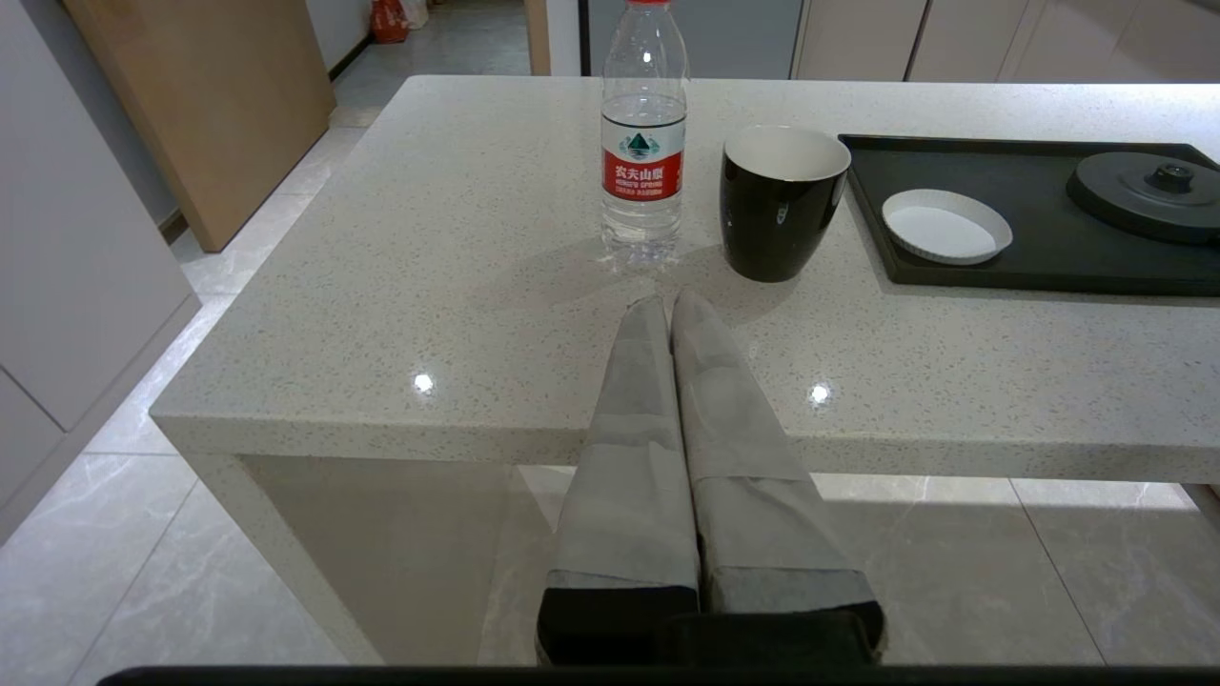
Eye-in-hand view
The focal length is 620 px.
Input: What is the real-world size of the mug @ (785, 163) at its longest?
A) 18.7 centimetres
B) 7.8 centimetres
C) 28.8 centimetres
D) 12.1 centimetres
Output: D
